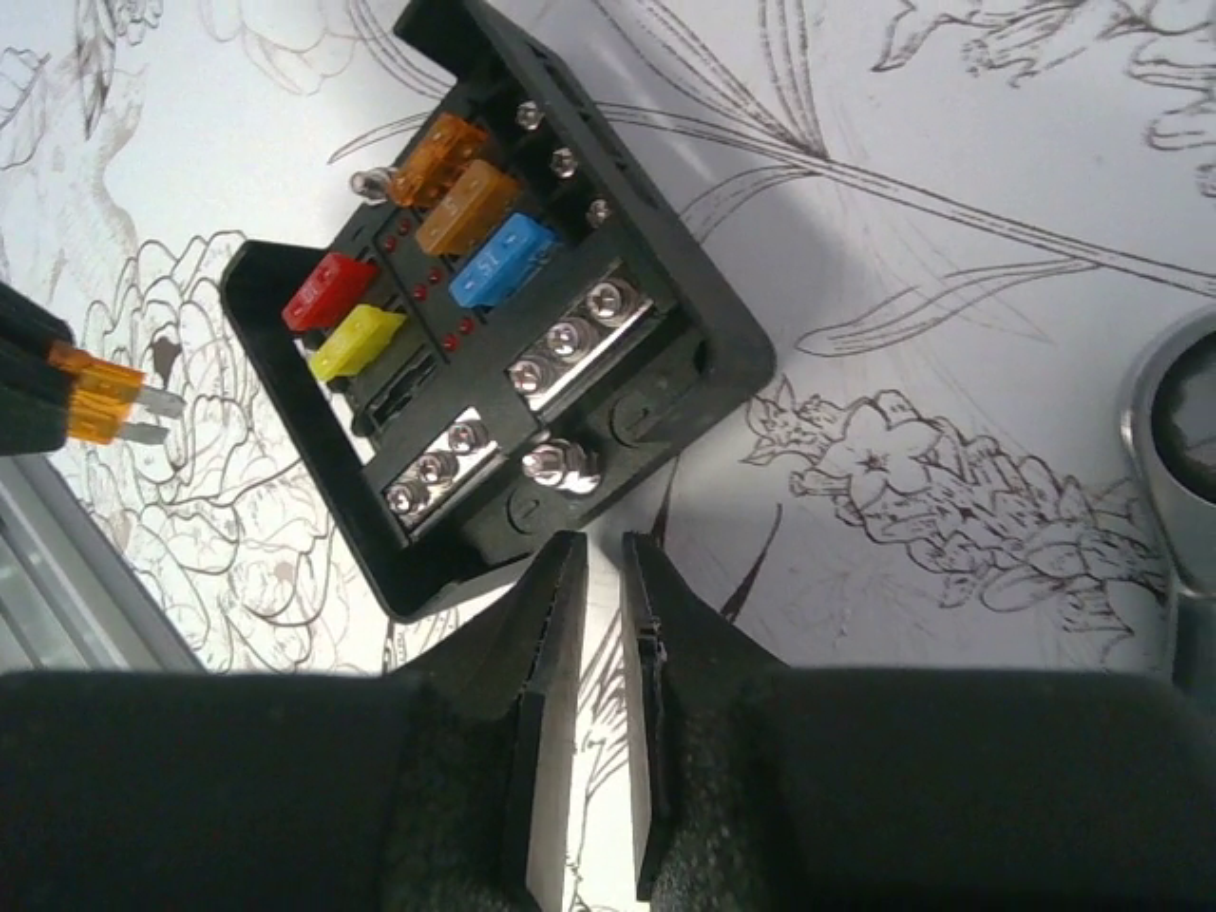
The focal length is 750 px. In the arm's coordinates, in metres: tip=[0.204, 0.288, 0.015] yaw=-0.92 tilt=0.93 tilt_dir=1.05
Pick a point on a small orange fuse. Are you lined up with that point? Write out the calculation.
Small orange fuse: at (441, 156)
Spot straight below the gripper: (610, 543)
Gap right in the image ≈ -0.015 m
Gap up in the image ≈ 0.073 m
Image right, in the arm's axes = (cos(yaw), sin(yaw)) = (cos(-0.92), sin(-0.92)) = (0.606, -0.796)
Image up, in the arm's axes = (-sin(yaw), cos(yaw)) = (0.796, 0.606)
Move = gap right * image right + gap up * image up = -0.015 * (0.606, -0.796) + 0.073 * (0.796, 0.606) = (0.049, 0.056) m
New position = tip + move = (0.204, 0.288) + (0.049, 0.056) = (0.253, 0.344) m
Length of the move = sqrt(0.049^2 + 0.056^2) = 0.074 m
Lined up (within 0.02 m)? 0.074 >= 0.02, so no
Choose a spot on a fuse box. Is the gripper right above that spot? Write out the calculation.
Fuse box: at (525, 333)
Spot straight below the gripper: (610, 543)
Gap right in the image ≈ -0.001 m
Gap up in the image ≈ 0.041 m
Image right, in the arm's axes = (cos(yaw), sin(yaw)) = (cos(-0.92), sin(-0.92)) = (0.606, -0.796)
Image up, in the arm's axes = (-sin(yaw), cos(yaw)) = (0.796, 0.606)
Move = gap right * image right + gap up * image up = -0.001 * (0.606, -0.796) + 0.041 * (0.796, 0.606) = (0.032, 0.026) m
New position = tip + move = (0.204, 0.288) + (0.032, 0.026) = (0.236, 0.314) m
Length of the move = sqrt(0.032^2 + 0.026^2) = 0.041 m
Lined up (within 0.02 m)? 0.041 >= 0.02, so no
